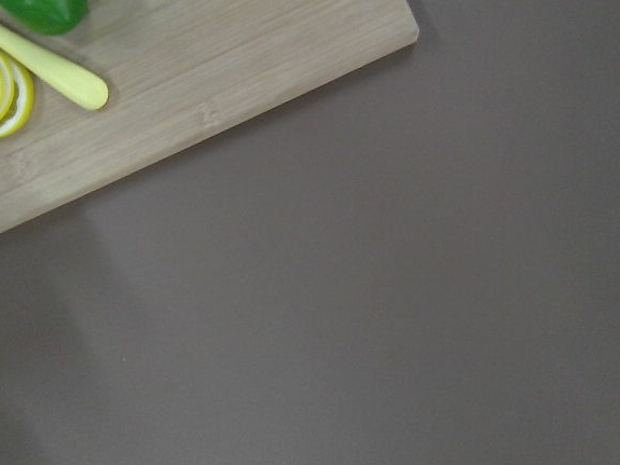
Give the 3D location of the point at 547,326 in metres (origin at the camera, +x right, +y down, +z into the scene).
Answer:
(0.157, 0.062, 0.331)

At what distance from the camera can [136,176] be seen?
349 millimetres

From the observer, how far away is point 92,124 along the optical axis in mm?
331

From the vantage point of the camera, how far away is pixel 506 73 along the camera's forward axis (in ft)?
1.054

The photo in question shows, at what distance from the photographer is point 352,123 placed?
0.333m

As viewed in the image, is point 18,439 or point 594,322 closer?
point 594,322

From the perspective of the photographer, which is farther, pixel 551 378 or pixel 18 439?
pixel 18 439

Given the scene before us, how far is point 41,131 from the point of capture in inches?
13.15

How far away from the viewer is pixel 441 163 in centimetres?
32.9

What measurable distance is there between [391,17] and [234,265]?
0.191 metres

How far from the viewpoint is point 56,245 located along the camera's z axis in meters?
0.357

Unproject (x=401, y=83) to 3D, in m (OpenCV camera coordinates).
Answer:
(0.060, -0.098, 0.328)

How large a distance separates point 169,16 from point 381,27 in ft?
0.443

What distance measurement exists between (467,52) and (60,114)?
0.269 m

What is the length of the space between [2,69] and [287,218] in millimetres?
205

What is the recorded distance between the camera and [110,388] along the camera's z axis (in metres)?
0.361

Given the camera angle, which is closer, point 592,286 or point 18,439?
point 592,286

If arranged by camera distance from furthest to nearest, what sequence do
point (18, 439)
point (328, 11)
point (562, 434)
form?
point (18, 439)
point (562, 434)
point (328, 11)

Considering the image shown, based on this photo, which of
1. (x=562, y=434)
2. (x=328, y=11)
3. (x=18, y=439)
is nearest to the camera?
(x=328, y=11)

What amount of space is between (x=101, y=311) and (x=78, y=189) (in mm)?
87

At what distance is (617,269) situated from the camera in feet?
1.063

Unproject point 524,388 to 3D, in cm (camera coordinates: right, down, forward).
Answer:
(14.4, 10.5, 33.5)

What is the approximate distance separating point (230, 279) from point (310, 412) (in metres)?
0.107
